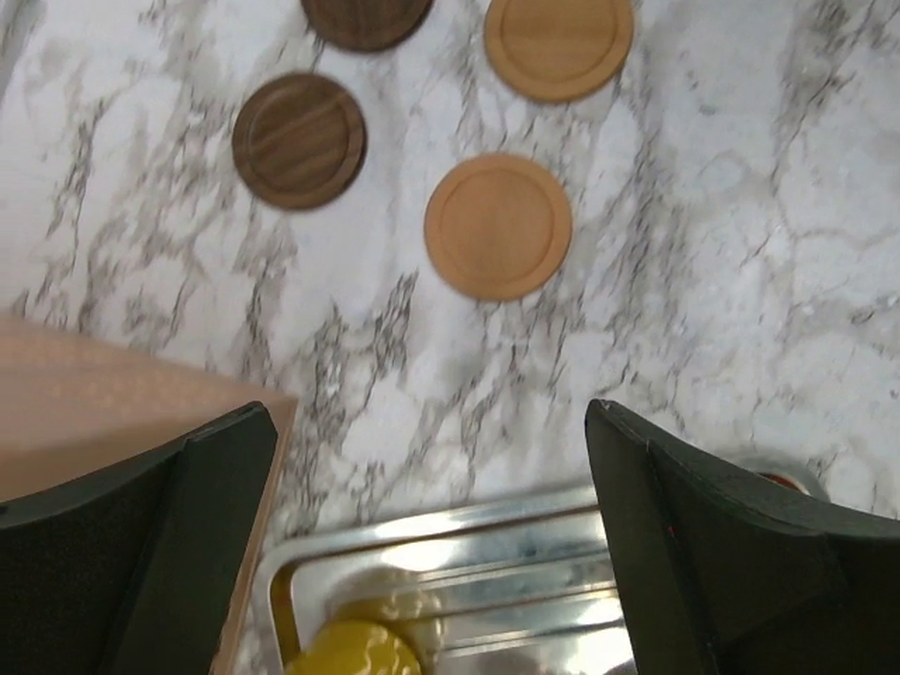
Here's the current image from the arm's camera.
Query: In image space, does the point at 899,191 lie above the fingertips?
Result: yes
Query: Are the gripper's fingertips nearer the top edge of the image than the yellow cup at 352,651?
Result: yes
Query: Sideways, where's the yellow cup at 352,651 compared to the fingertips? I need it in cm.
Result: 5.1 centimetres to the left
